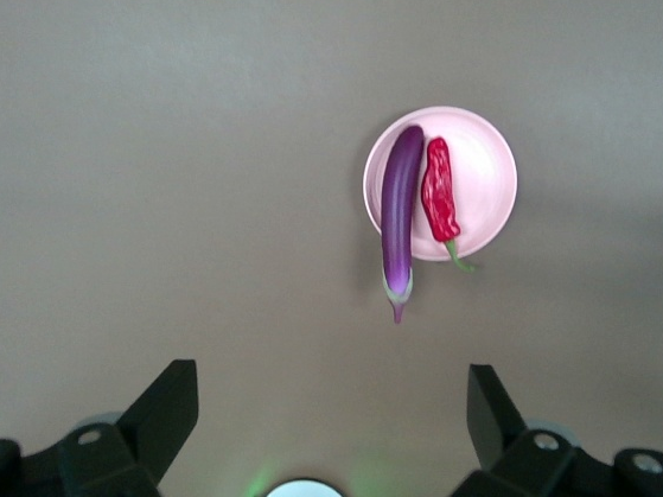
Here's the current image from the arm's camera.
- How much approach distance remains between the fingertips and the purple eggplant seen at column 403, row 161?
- 40.5 cm
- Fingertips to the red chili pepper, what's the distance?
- 43.5 cm
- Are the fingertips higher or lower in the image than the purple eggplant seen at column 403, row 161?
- lower
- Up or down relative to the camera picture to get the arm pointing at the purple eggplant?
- up
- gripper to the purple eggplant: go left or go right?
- right
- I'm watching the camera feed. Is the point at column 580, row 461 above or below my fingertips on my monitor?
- below
